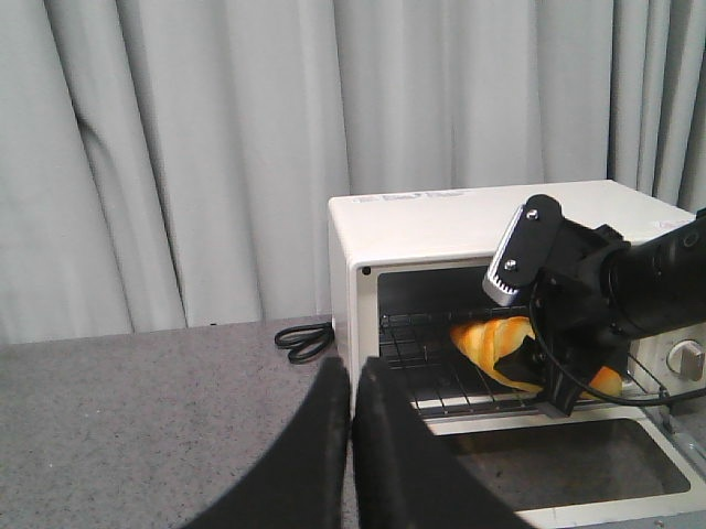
How far away does the spot at (687, 413) sit from the point where this was shot? Looks like 567mm.
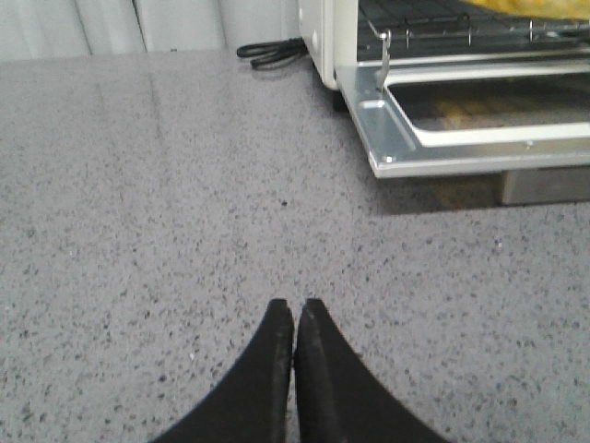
How far away does the spot at (23, 185) sit from the point where this was shot? Looks like 305mm.
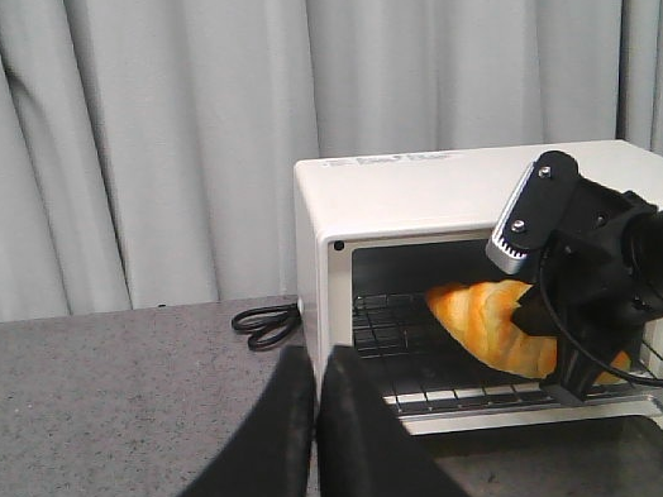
How far away does the spot at (539, 350) sit from the point where this was shot? Looks like 466mm.
